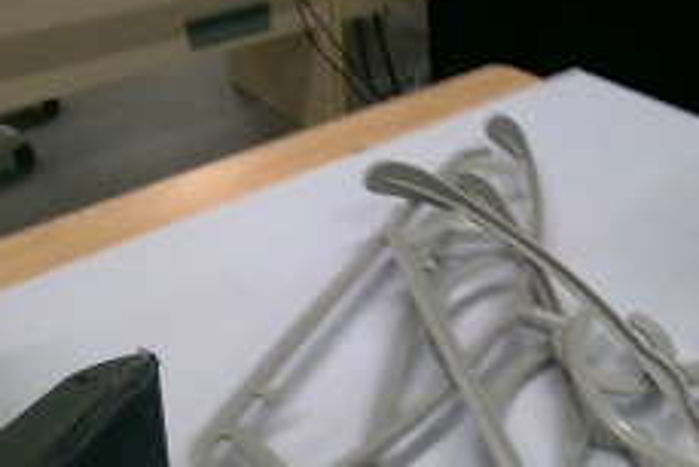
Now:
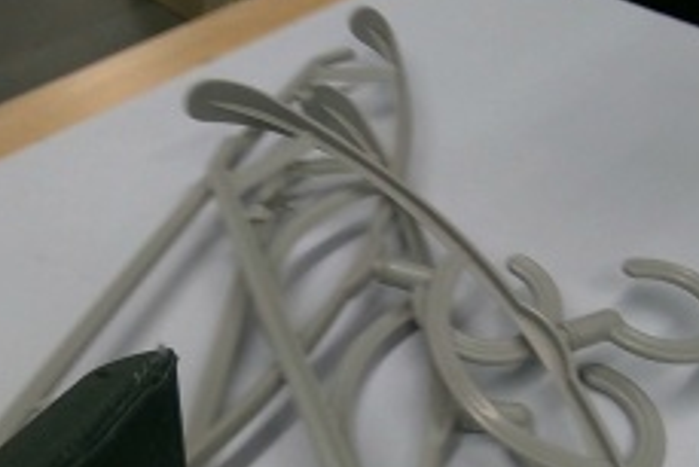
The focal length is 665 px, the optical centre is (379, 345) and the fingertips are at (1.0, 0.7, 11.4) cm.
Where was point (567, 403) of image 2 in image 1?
[686, 427]
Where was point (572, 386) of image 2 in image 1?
[691, 412]
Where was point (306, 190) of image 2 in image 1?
[456, 253]
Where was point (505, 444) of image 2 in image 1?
[635, 454]
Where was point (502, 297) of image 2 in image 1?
[628, 342]
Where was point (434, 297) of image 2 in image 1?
[572, 339]
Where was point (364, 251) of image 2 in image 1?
[511, 301]
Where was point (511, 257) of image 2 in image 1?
[632, 315]
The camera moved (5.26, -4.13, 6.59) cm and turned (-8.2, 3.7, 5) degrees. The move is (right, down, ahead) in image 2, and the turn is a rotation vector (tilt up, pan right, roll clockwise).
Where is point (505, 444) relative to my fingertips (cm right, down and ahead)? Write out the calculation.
In image 1: (635, 454)
Lens distortion: small
Without the rotation = (635, 454) rotated by (8.2, -3.7, -5) degrees = (589, 337)
Disparity in y = 337 - 444 = -107 px
Pixels from centre = 337 - 345 = -8 px
Depth = (focal length × move down - pixels from centre × move ahead) / disparity = (665 × (-4.13) - (-8) × 6.59) / (-107) = (-2746.45 - (-52.72)) / (-107) = -2693.73 / (-107) = 25.2 cm
Right of the camera = (x - centre x) × depth / focal length = (505 - 379) × 25.2 / 665 = 4.8 cm
Down from the camera = (y - centre y) × depth / focal length = (444 - 345) × 25.2 / 665 = 3.8 cm
Offset = (right, down, depth) - fingertips = (4.8, 3.8, 25.2) - (1.0, 0.7, 11.4) = (3.8, 3.1, 13.8) cm
Is that point where the fingertips would close? no
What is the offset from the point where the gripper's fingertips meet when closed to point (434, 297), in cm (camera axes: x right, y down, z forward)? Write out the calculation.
In image 1: (572, 339)
Lens distortion: small
Without the rotation = (572, 339) rotated by (8.2, -3.7, -5) degrees = (523, 229)
Disparity in x = 523 - 434 = 89 px
Pixels from centre = 523 - 379 = 144 px
Depth = (focal length × move right - pixels from centre × move ahead) / disparity = (665 × 5.26 - 144 × 6.59) / 89 = (3497.9 - 948.96) / 89 = 2548.94 / 89 = 28.6 cm
Right of the camera = (x - centre x) × depth / focal length = (434 - 379) × 28.6 / 665 = 2.4 cm
Down from the camera = (y - centre y) × depth / focal length = (297 - 345) × 28.6 / 665 = -2.1 cm
Offset = (right, down, depth) - fingertips = (2.4, -2.1, 28.6) - (1.0, 0.7, 11.4) = (1.4, -2.8, 17.2) cm
Is that point where the fingertips would close? no
